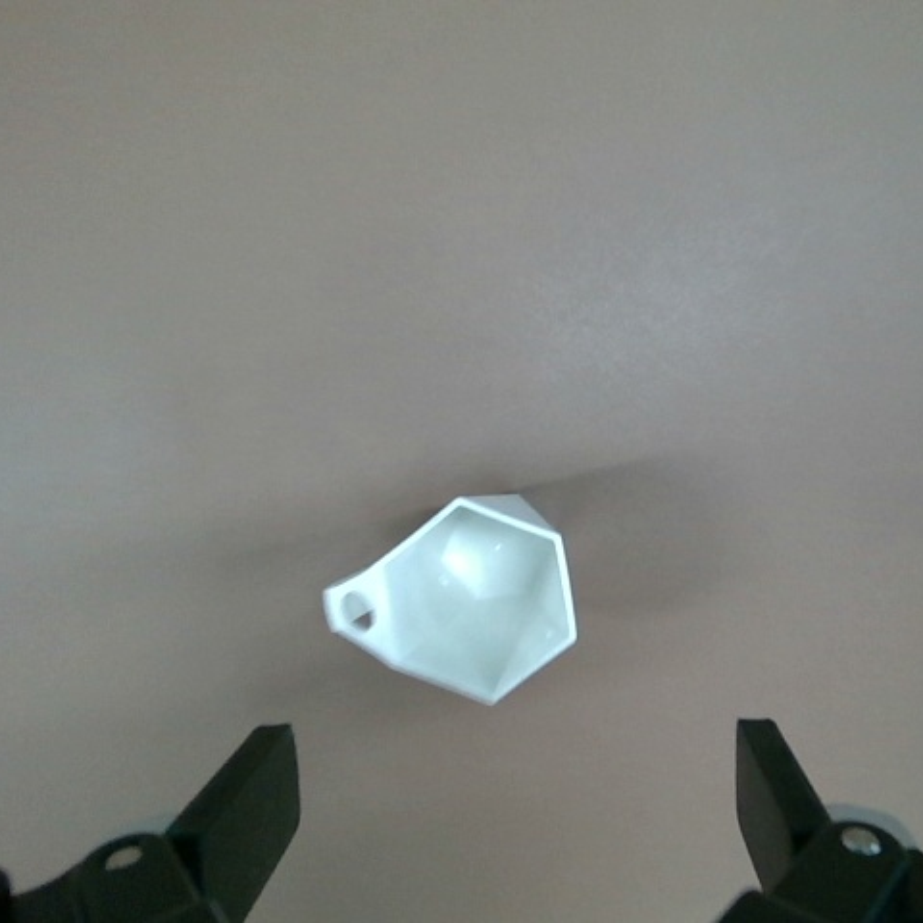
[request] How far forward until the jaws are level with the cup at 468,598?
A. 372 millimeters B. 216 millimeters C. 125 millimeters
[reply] B. 216 millimeters
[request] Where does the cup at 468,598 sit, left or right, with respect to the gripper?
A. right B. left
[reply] B. left
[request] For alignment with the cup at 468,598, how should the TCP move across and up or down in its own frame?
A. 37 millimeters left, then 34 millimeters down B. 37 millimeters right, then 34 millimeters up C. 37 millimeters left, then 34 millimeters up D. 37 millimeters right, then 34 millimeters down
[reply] A. 37 millimeters left, then 34 millimeters down
